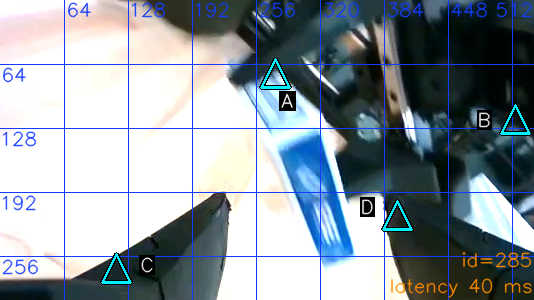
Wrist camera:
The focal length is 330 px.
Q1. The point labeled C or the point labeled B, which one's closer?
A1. The point labeled C

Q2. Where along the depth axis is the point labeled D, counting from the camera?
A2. Roughly 0.094 m

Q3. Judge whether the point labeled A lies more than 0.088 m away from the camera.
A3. Yes

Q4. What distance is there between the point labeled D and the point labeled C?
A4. Roughly 0.073 m

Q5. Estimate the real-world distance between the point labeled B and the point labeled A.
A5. Roughly 0.108 m

